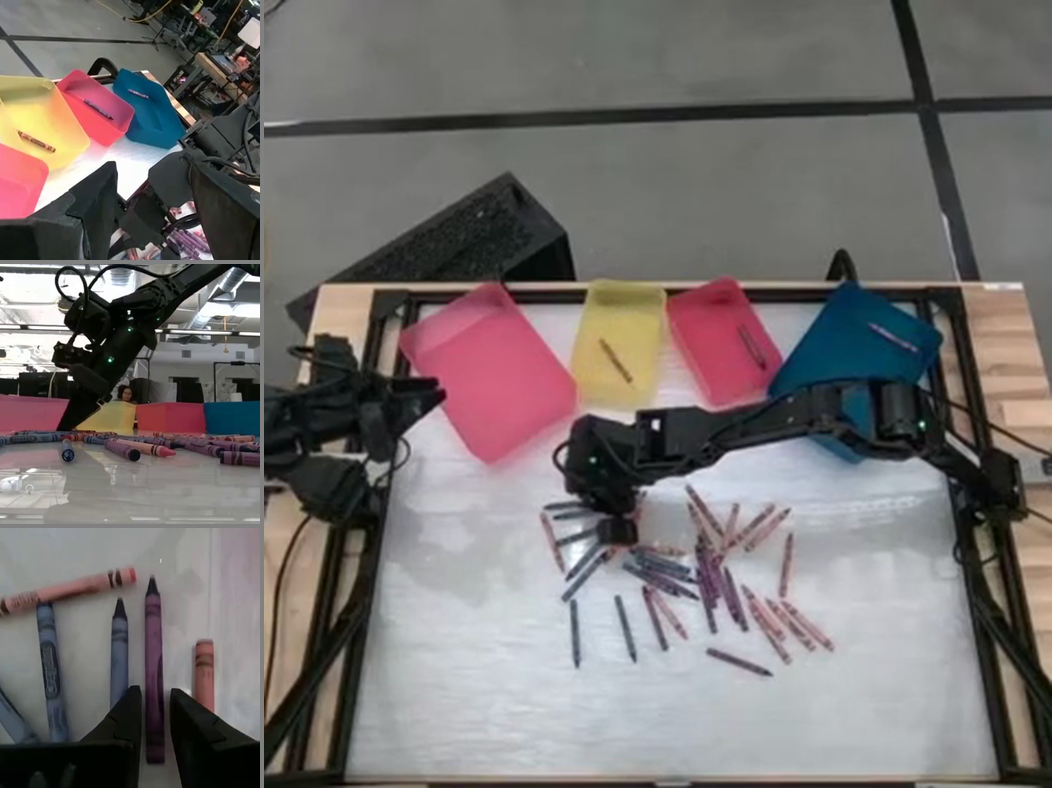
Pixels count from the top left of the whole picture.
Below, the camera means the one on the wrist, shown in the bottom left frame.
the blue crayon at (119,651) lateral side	left
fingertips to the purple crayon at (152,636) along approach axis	1 centimetre
